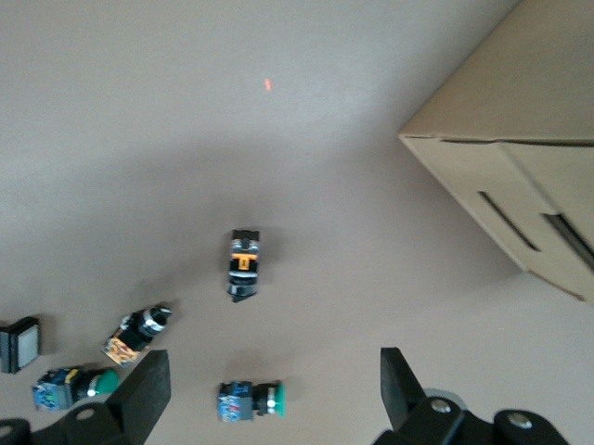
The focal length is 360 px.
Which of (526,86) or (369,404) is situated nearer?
(526,86)

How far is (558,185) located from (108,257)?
408 millimetres

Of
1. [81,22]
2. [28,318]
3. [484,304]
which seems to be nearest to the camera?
[81,22]

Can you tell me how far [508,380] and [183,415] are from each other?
1.417 ft

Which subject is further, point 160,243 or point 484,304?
point 484,304

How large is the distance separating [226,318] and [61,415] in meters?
0.237

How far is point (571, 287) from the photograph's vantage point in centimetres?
35.4

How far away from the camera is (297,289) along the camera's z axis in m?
0.420

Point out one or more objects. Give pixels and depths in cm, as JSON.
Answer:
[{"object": "green push button", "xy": [250, 400], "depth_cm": 41.9}]

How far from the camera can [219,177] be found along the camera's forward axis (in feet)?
1.247

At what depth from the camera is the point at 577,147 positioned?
166 millimetres

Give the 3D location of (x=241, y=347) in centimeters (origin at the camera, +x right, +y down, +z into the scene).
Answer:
(-6.9, 14.9, 43.2)

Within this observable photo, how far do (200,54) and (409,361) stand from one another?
43.3 cm

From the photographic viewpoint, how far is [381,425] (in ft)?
1.581

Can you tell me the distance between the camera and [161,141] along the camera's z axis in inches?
14.39

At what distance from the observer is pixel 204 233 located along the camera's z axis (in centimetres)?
39.3

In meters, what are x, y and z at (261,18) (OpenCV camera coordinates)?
(-0.037, -0.201, 0.347)

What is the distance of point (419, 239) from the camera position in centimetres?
42.0
